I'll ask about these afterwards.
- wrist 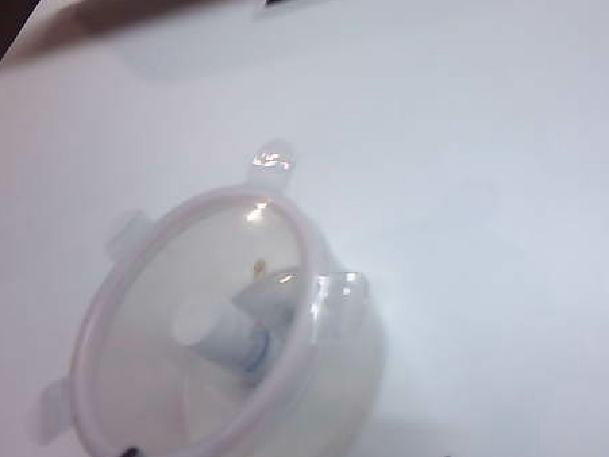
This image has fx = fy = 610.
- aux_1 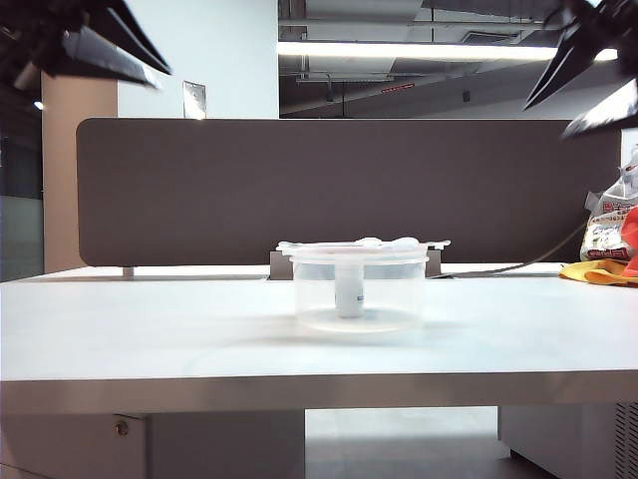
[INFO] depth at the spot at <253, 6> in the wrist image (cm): 63.6
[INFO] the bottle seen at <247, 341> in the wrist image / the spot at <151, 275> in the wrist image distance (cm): 7.3
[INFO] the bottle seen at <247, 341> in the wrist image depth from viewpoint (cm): 34.8
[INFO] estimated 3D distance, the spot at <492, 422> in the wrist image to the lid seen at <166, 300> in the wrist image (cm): 19.6
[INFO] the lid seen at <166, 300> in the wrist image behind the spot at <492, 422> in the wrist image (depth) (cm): 8.3
